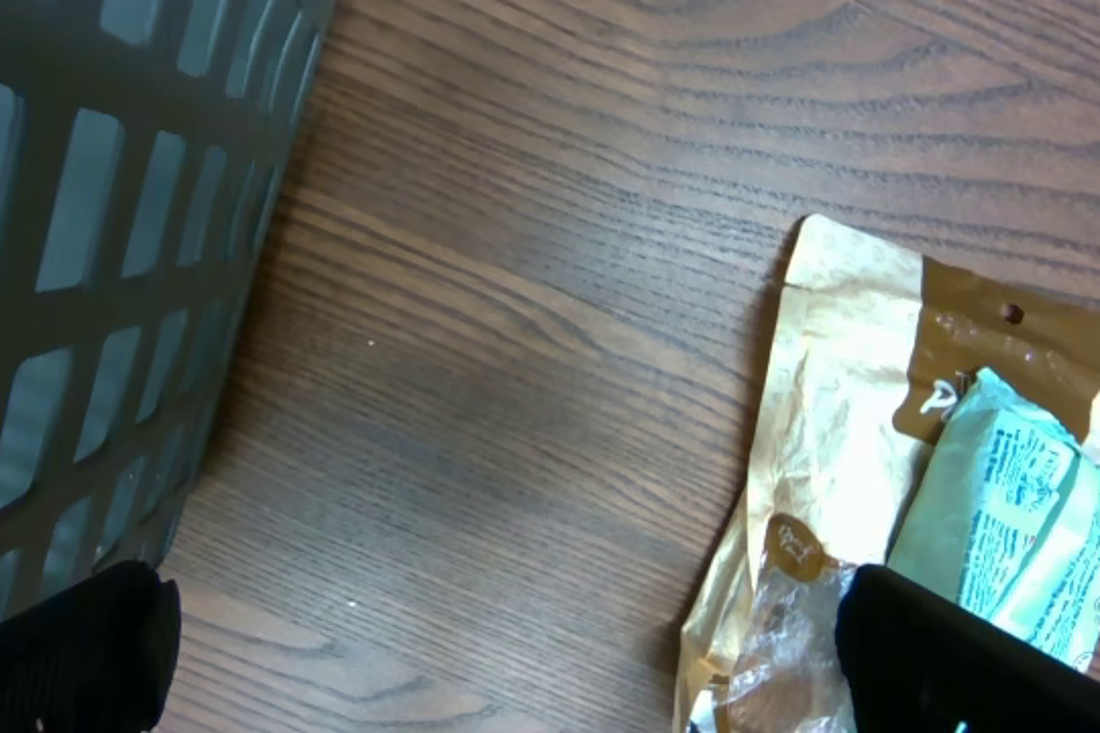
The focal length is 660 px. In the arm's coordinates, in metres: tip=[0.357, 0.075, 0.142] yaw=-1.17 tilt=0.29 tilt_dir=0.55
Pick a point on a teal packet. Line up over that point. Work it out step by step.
Teal packet: at (1015, 530)
Going straight down, the gripper lands at: (501, 393)
Offset right in the image ≈ 0.154 m
Offset up in the image ≈ -0.027 m
Image right, in the arm's axes = (cos(yaw), sin(yaw)) = (cos(-1.17), sin(-1.17)) = (0.390, -0.921)
Image up, in the arm's axes = (-sin(yaw), cos(yaw)) = (0.921, 0.390)
Move = offset right × image right + offset up × image up = 0.154 × (0.390, -0.921) + (-0.027) × (0.921, 0.390) = (0.035, -0.152) m
Target = tip + move = (0.357, 0.075) + (0.035, -0.152) = (0.392, -0.077) m
Length of the move = √(0.035² + (-0.152)²) = 0.156 m
Lined up already (within 0.02 m)? 0.156 ≥ 0.02, so no
